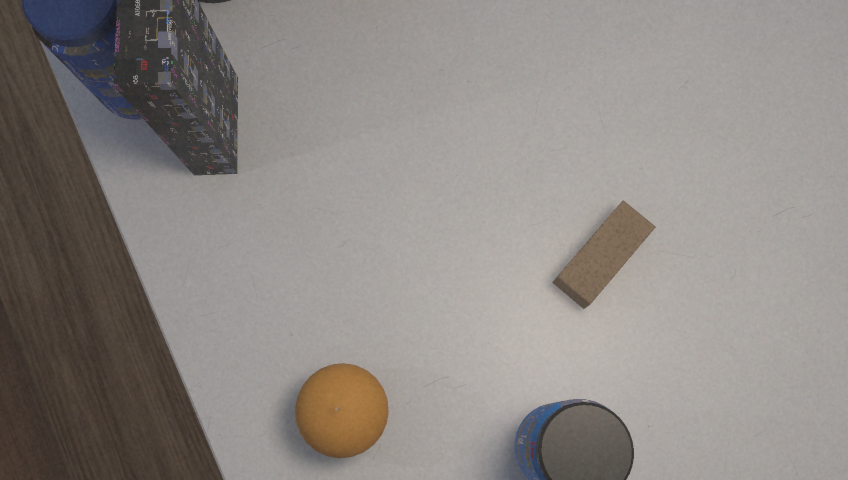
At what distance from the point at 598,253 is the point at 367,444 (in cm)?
22.8

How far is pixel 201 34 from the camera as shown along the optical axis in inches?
23.73

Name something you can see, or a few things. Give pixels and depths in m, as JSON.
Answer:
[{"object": "box", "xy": [179, 81], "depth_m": 0.539}]

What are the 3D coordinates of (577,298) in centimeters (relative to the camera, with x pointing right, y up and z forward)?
(12.0, -4.6, 67.3)

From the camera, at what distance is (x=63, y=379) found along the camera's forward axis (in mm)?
1315

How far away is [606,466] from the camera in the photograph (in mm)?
541

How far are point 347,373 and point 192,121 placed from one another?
208mm

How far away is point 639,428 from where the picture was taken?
0.667m

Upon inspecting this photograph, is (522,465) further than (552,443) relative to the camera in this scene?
Yes

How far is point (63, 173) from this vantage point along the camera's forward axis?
1.385 meters

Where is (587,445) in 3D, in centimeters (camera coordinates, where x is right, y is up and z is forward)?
(10.3, -13.0, 54.4)

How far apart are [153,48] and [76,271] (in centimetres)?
92.2

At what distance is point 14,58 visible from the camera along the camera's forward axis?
1.427 m

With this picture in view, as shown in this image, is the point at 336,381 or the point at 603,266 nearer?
the point at 336,381

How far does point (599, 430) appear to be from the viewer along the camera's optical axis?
0.546m

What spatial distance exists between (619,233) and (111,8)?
0.402 meters

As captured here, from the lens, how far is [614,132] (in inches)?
28.27

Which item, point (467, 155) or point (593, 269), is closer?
point (593, 269)
